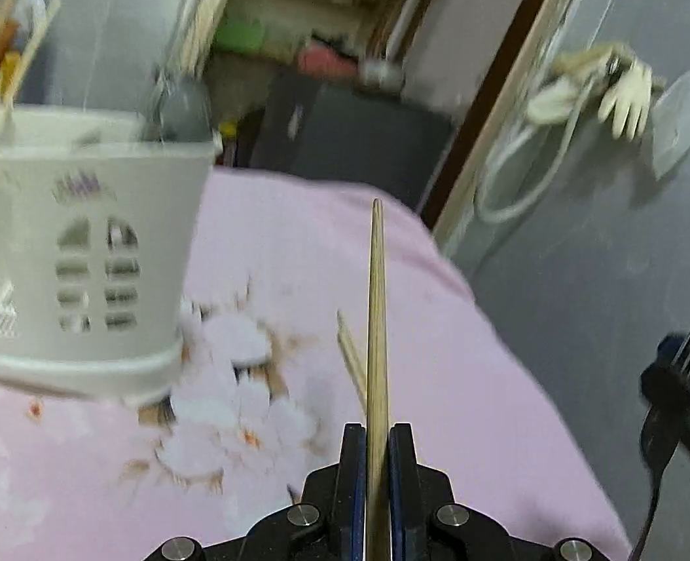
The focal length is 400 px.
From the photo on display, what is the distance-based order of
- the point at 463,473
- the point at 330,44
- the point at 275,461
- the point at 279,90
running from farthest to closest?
the point at 330,44
the point at 279,90
the point at 463,473
the point at 275,461

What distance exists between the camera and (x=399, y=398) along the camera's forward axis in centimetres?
25.5

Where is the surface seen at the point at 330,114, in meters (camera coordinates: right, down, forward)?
(-0.048, -0.487, 1.107)

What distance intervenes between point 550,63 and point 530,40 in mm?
83

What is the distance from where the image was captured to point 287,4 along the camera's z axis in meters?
1.64

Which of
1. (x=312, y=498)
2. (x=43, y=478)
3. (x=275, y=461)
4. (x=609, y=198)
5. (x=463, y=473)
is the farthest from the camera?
(x=609, y=198)

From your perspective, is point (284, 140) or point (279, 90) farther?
point (279, 90)

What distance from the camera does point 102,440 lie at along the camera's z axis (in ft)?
0.51

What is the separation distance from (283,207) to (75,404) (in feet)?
1.03

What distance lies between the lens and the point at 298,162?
1.16 meters

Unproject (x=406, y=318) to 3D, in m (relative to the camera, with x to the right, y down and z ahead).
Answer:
(0.053, 0.032, 0.342)

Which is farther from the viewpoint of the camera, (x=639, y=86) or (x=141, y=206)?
(x=639, y=86)

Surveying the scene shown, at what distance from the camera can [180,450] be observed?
16.8 centimetres

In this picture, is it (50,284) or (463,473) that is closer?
(50,284)

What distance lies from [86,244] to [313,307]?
197 mm

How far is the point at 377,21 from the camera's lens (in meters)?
1.75

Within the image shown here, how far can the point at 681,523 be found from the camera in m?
0.43

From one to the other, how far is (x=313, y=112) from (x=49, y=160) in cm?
107.0

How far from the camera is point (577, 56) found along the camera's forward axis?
699 mm

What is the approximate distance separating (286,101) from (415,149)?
18.33 inches

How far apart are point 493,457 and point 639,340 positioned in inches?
24.54

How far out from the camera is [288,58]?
1.76 m

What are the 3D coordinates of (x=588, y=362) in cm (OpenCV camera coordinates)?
(51.8, 16.0, 72.9)
